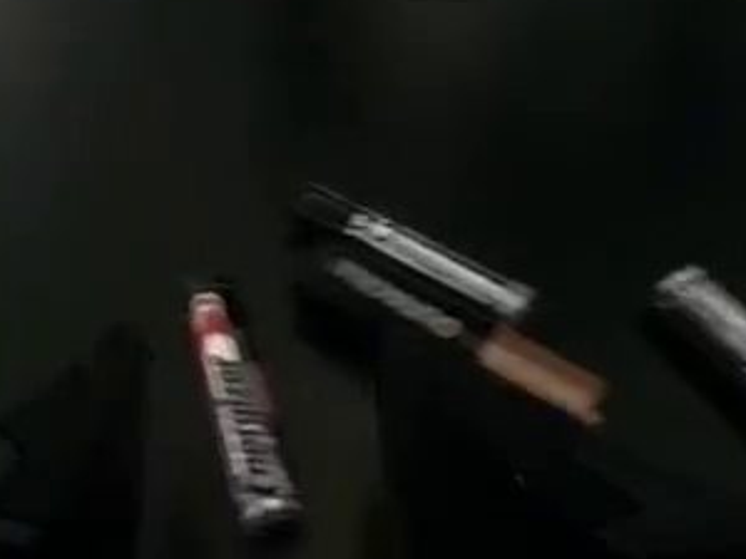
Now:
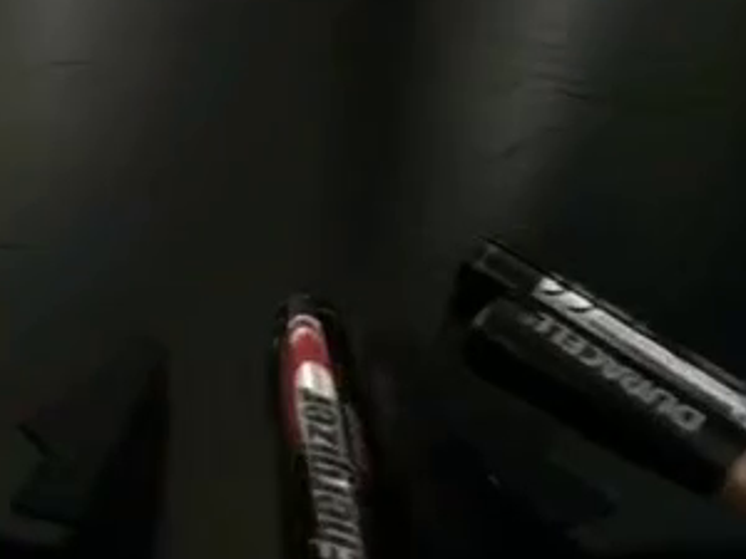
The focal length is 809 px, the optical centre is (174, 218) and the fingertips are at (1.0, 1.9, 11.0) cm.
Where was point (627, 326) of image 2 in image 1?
[420, 245]
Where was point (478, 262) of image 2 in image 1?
[301, 209]
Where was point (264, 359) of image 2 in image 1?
[180, 331]
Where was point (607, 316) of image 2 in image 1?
[404, 239]
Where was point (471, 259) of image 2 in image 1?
[296, 207]
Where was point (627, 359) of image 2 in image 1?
[413, 277]
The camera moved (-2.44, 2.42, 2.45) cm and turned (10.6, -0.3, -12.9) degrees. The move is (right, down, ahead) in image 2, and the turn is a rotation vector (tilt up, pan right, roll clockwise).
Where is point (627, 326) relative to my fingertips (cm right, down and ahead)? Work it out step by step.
Same point in image 1: (420, 245)
Lens distortion: small
With the camera's turn undone = (420, 245) rotated by (-10.6, 0.3, 12.9) degrees = (402, 454)
Disparity in x = 402 - 627 = -225 px
Pixels from centre = 402 - 174 = 228 px
Depth = (focal length * move right - pixels from centre * move ahead) / disparity = (809 * (-2.44) - 228 * 2.45) / (-225) = (-1973.96 - 558.6) / (-225) = -2532.56 / (-225) = 11.3 cm
Right of the camera = (x - centre x) * depth / focal length = (627 - 174) * 11.3 / 809 = 6.3 cm
Down from the camera = (y - centre y) * depth / focal length = (326 - 218) * 11.3 / 809 = 1.5 cm
Offset = (right, down, depth) - fingertips = (6.3, 1.5, 11.3) - (1.0, 1.9, 11.0) = (5.3, -0.4, 0.3) cm
Between the fingers? no
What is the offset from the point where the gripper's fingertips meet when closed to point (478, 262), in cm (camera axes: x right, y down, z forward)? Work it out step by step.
Same point in image 1: (301, 209)
Lens distortion: small
With the camera's turn undone = (301, 209) rotated by (-10.6, 0.3, 12.9) degrees = (289, 389)
Disparity in x = 289 - 478 = -189 px
Pixels from centre = 289 - 174 = 115 px
Depth = (focal length * move right - pixels from centre * move ahead) / disparity = (809 * (-2.44) - 115 * 2.45) / (-189) = (-1973.96 - 281.75) / (-189) = -2255.71 / (-189) = 11.9 cm
Right of the camera = (x - centre x) * depth / focal length = (478 - 174) * 11.9 / 809 = 4.5 cm
Down from the camera = (y - centre y) * depth / focal length = (262 - 218) * 11.9 / 809 = 0.6 cm
Offset = (right, down, depth) - fingertips = (4.5, 0.6, 11.9) - (1.0, 1.9, 11.0) = (3.5, -1.3, 0.9) cm
Between the fingers? maybe
